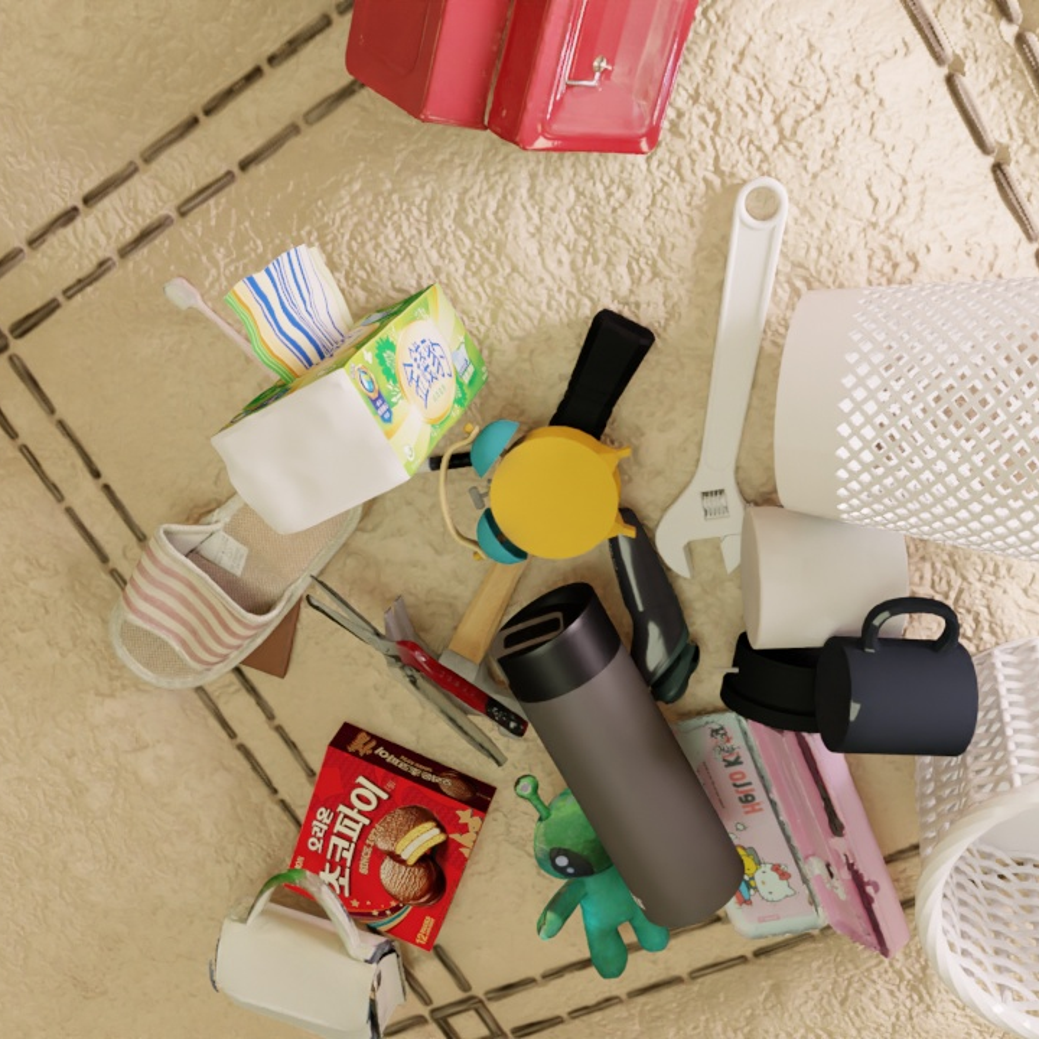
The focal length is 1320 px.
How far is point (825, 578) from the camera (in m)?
0.818
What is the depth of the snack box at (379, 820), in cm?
106.6
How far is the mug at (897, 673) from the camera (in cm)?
79.9
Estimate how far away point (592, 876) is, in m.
0.974
